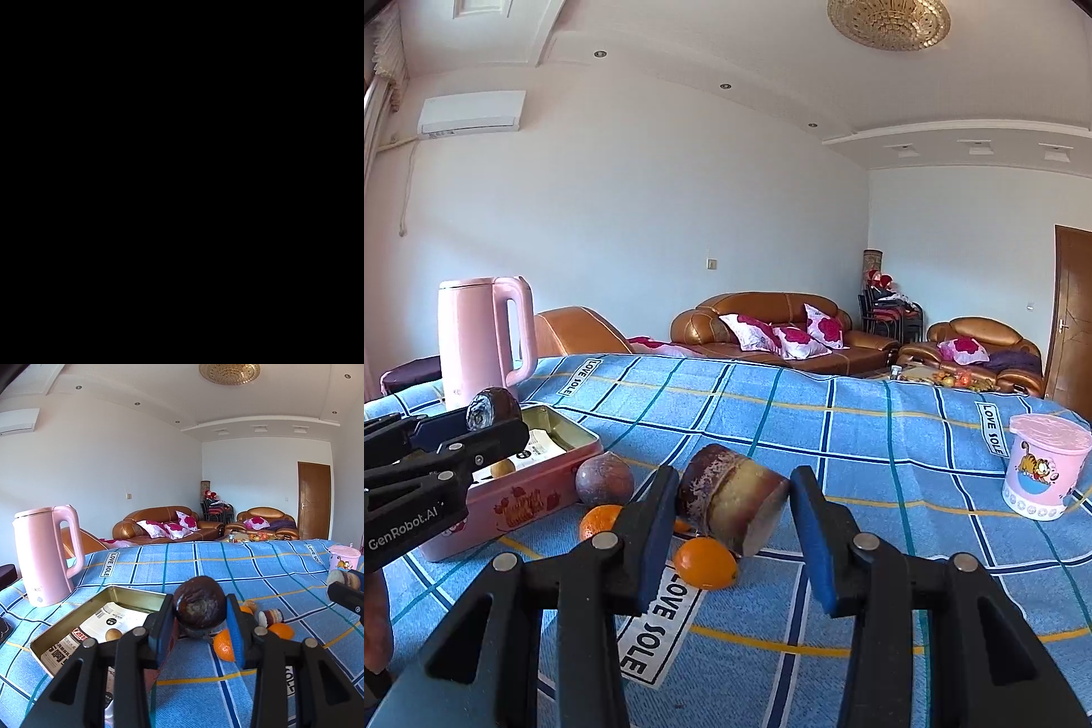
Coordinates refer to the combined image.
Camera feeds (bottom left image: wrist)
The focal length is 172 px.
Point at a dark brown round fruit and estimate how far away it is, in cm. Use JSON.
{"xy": [199, 602], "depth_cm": 10.5}
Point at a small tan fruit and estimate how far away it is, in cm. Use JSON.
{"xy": [113, 634], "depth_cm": 19.2}
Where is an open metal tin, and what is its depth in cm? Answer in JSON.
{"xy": [65, 627], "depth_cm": 17.7}
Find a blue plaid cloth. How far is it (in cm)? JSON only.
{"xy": [233, 566], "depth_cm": 43.1}
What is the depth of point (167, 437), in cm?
305.1
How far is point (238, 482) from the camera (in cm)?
407.6
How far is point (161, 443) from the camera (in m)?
2.938
